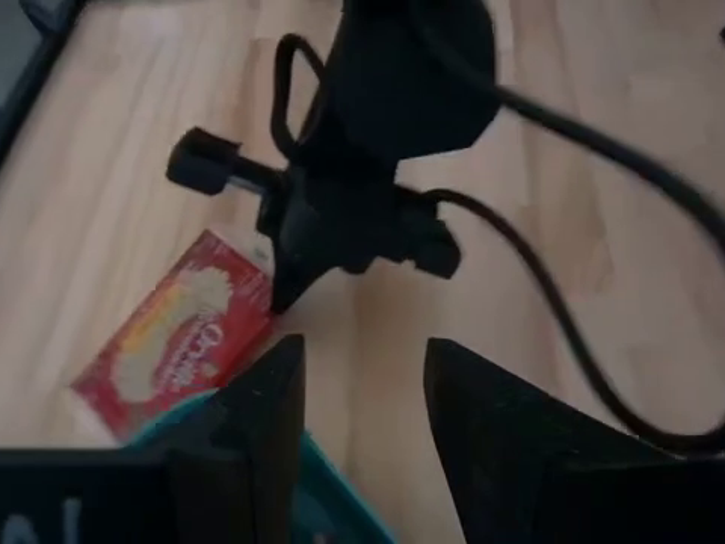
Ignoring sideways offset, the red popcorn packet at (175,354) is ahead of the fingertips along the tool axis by 214 mm.
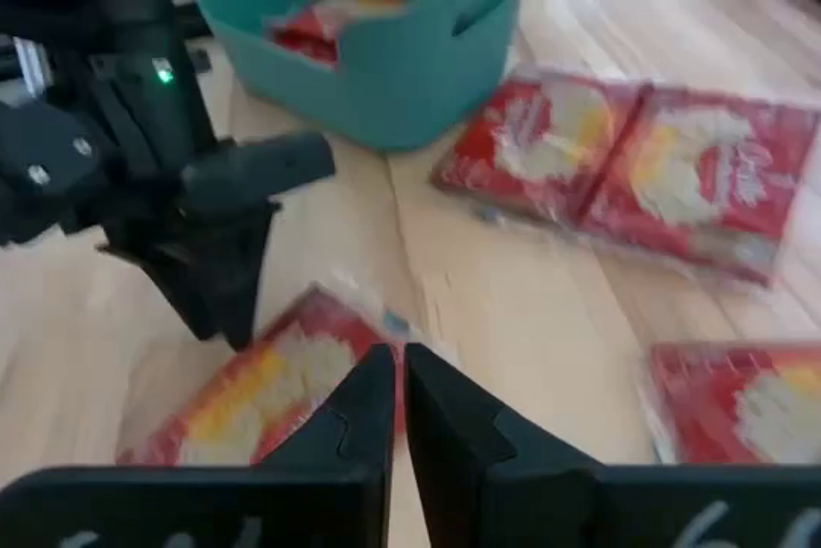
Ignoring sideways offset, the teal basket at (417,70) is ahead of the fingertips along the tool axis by 255 mm.
